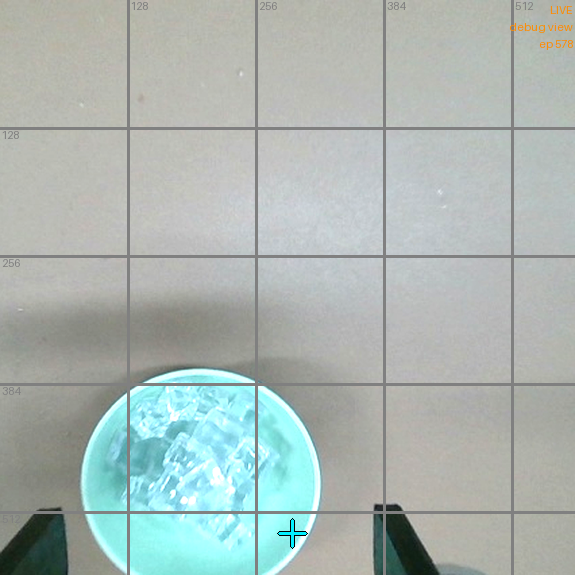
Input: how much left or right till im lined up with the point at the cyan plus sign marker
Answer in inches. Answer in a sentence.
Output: Laterally, the point at the cyan plus sign marker lies away from the gripper tips by 1.4 inches right.
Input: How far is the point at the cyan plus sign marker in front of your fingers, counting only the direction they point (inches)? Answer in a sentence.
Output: Ignoring sideways offset, the point at the cyan plus sign marker is ahead of the fingertips along the gripper's pointing direction by 5.3 inches.
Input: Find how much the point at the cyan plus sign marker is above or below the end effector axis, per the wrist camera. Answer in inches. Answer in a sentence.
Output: For the arm to point straight at the point at the cyan plus sign marker, its up/down shift in the gripper's own frame is 3.1 inches down.
